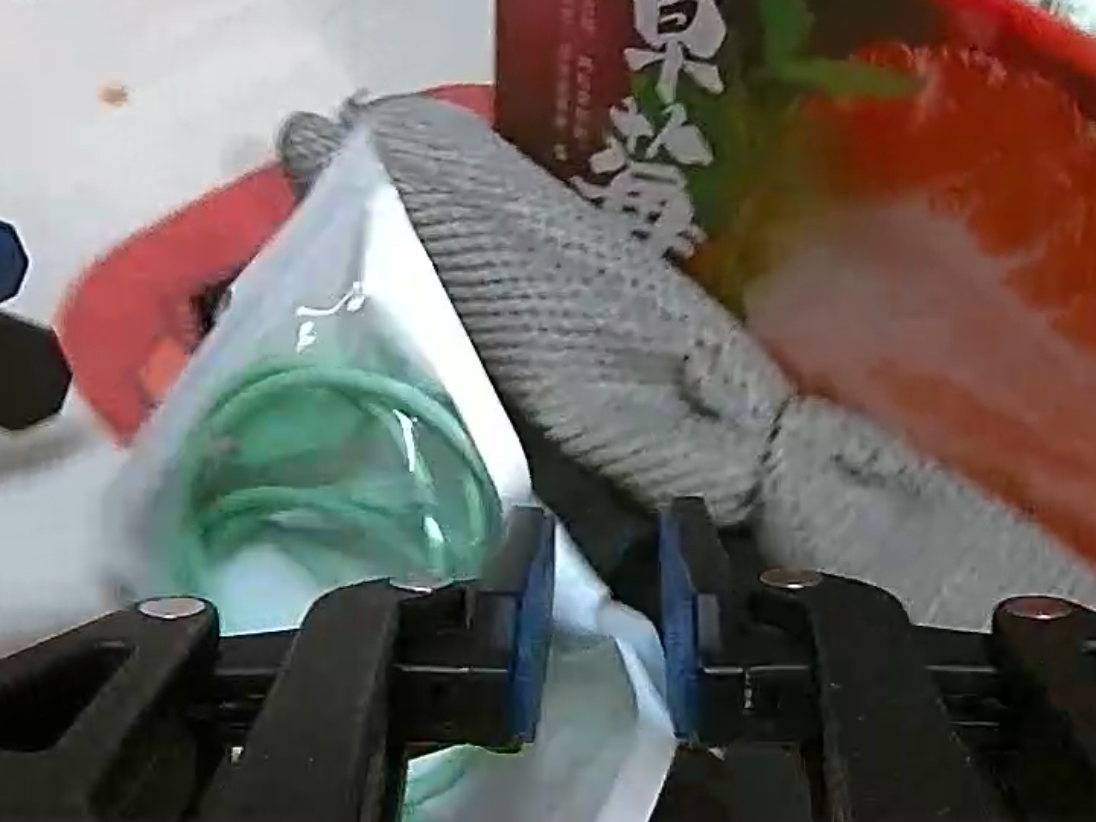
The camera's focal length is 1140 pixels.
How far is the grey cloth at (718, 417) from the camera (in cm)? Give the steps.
Real span ≈ 4.1 cm
Opposite edges: (655, 505), (765, 354)
Span in the image = sqrt((765 - 655)^2 + (505 - 354)^2) = 187 px
Depth = focal length * real span / span in the image = 1140 * 4.1 / 187 = 25.0 cm
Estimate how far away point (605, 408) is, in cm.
24.6
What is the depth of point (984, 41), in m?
0.182
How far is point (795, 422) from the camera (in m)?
0.238
